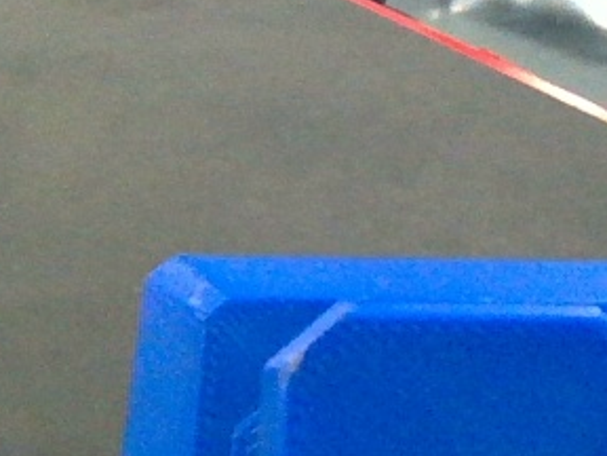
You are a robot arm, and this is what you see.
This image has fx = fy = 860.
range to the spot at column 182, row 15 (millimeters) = 1047
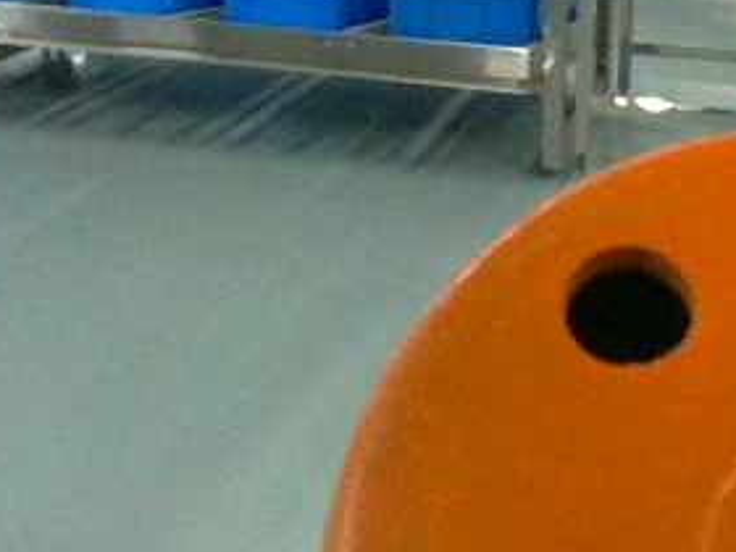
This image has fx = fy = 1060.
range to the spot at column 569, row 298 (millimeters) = 80
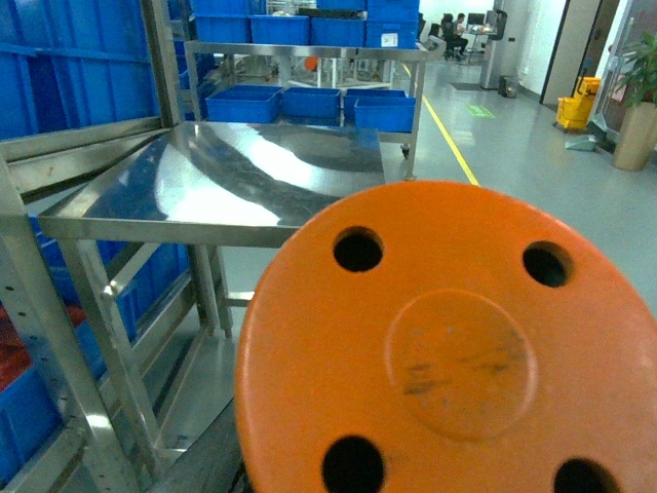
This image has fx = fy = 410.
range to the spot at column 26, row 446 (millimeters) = 739
